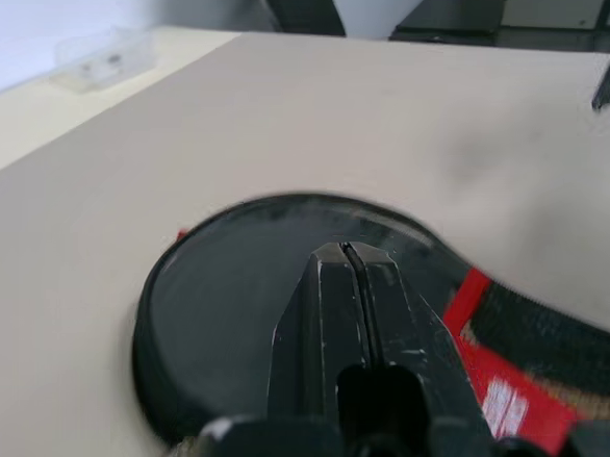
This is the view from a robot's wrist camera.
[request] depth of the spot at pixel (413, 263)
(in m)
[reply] 0.237 m
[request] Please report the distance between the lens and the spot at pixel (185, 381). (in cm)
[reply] 19.2 cm
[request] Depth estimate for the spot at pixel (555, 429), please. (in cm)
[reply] 14.5 cm
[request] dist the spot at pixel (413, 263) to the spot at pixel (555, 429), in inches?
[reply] 4.3 in
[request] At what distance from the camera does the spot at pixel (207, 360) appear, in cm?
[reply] 20.2 cm
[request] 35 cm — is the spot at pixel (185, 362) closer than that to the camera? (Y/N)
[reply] Y
